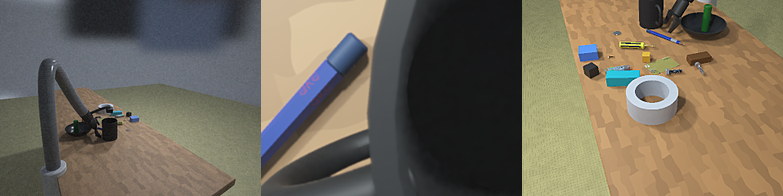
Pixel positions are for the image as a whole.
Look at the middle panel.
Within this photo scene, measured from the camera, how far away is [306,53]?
13.7 cm

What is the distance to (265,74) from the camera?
0.454ft

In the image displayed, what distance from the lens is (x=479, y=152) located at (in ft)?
0.430

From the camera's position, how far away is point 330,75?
0.416ft

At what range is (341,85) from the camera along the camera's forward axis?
13.7 centimetres

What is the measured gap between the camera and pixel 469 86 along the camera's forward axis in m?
0.130

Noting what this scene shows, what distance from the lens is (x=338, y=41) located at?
136 mm

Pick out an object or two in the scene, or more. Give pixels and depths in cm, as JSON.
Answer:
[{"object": "mug", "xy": [516, 126], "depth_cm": 13.0}, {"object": "pencil", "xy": [284, 125], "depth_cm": 12.9}]
